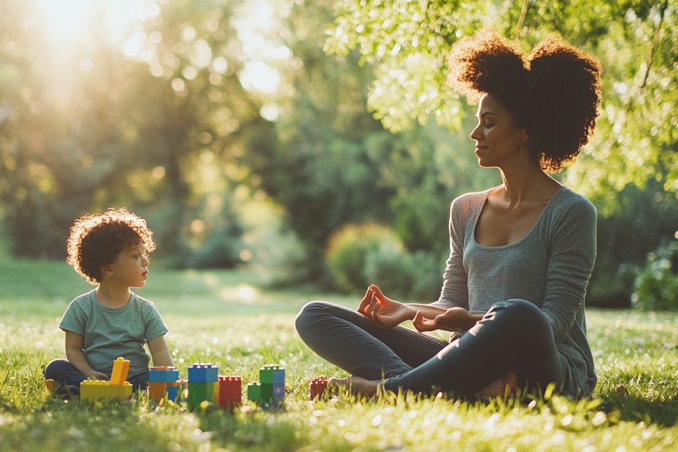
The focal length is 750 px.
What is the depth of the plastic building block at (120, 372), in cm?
428.1
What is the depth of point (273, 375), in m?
4.176
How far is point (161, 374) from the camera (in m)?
4.248
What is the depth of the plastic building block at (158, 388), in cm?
424.6
